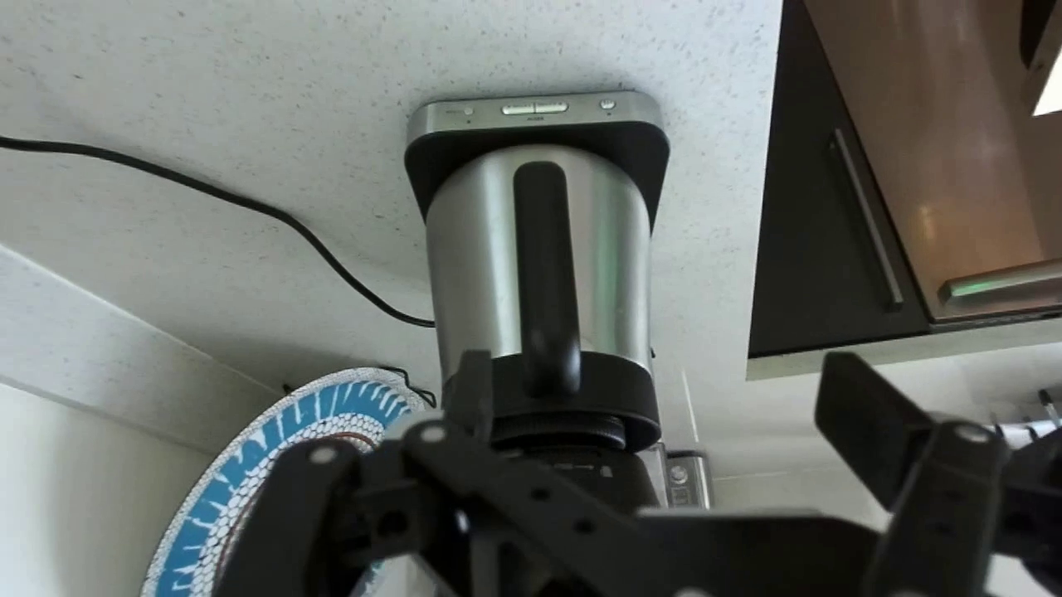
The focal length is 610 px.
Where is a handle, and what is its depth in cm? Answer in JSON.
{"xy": [546, 278], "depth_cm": 29.2}
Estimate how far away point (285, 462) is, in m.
0.105
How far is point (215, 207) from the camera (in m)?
0.476
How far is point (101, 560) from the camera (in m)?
0.572
